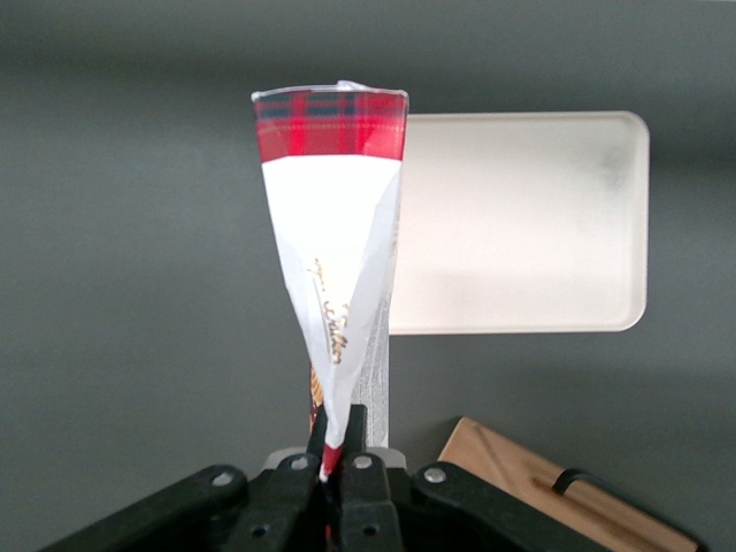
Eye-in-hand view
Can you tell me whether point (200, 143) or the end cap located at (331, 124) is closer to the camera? The end cap located at (331, 124)
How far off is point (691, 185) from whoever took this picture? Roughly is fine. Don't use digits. Fifty-four centimetres
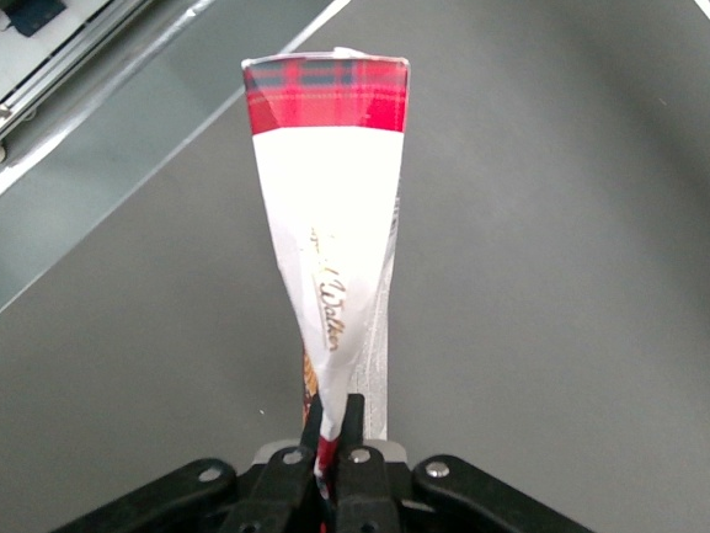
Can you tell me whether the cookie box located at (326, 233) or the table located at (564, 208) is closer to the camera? The cookie box
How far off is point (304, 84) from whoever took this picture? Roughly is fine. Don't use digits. Twelve centimetres
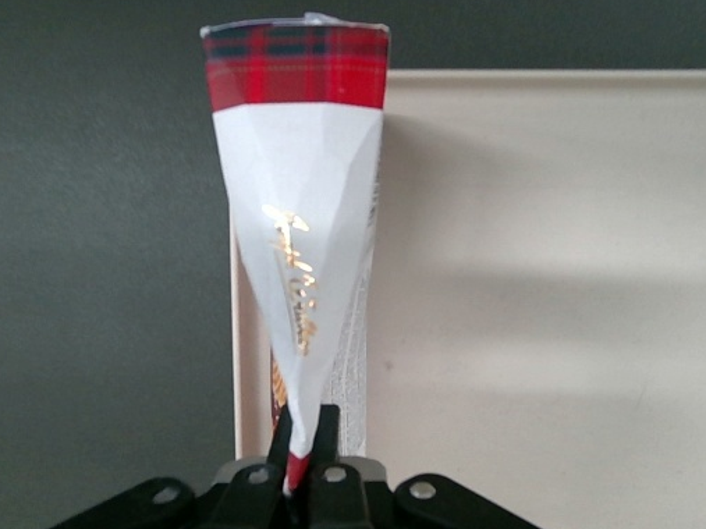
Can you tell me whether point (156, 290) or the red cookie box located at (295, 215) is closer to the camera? The red cookie box located at (295, 215)
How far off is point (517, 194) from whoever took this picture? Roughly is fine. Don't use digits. Twenty-four centimetres
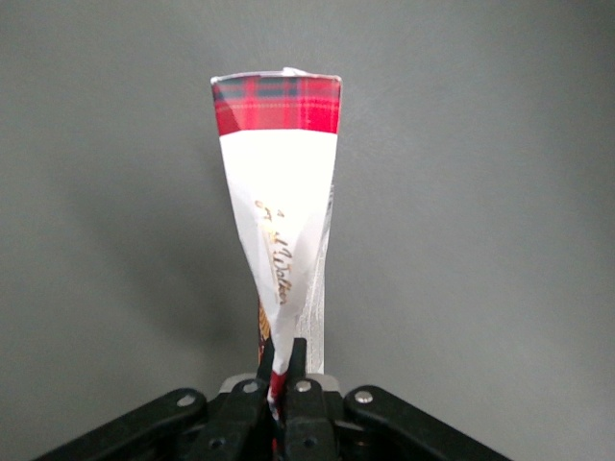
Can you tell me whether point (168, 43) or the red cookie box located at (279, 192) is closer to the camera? The red cookie box located at (279, 192)
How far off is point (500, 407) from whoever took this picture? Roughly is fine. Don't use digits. Thirty-three centimetres
